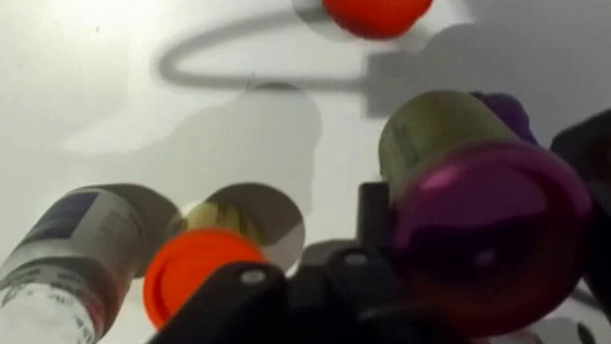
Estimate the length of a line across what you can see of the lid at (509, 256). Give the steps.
Real span ~ 4.3 cm
Opposite edges: (450, 156), (544, 314)
Apparent span = sqrt((544 - 450)**2 + (314 - 156)**2) = 184 px
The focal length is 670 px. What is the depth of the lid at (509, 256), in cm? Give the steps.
Distance from the camera = focal length * real span / apparent span = 670 * 4.3 / 184 = 15.7 cm
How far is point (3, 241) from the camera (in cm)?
30.3
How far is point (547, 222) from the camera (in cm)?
15.0
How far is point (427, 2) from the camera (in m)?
0.266
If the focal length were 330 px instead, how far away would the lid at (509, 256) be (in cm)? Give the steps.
Distance from the camera = focal length * real span / apparent span = 330 * 4.3 / 184 = 7.7 cm
